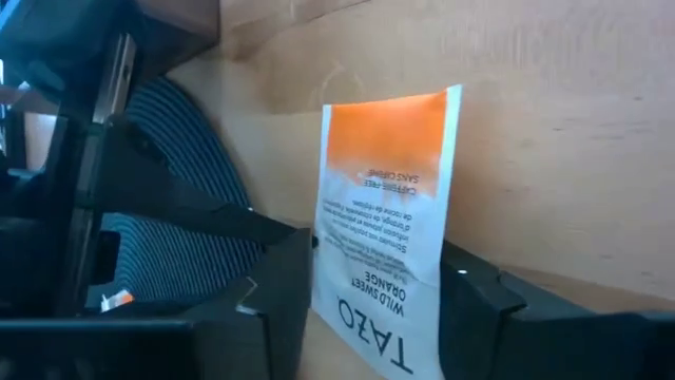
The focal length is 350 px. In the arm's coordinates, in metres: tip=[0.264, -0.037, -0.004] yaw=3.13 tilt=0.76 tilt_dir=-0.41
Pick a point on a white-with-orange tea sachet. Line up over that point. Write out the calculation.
White-with-orange tea sachet: at (385, 201)
Where the gripper would land: (371, 247)
Offset right in the image ≈ 0.005 m
Offset up in the image ≈ 0.015 m
Image right, in the arm's axes = (cos(yaw), sin(yaw)) = (cos(3.13), sin(3.13)) = (-1.000, 0.012)
Image up, in the arm's axes = (-sin(yaw), cos(yaw)) = (-0.012, -1.000)
Move = offset right × image right + offset up × image up = 0.005 × (-1.000, 0.012) + 0.015 × (-0.012, -1.000) = (-0.005, -0.015) m
Target = tip + move = (0.264, -0.037) + (-0.005, -0.015) = (0.259, -0.052) m
Distance to move = √((-0.005)² + (-0.015)²) = 0.016 m
Already lined up (within 0.02 m)? 0.016 < 0.02, so yes
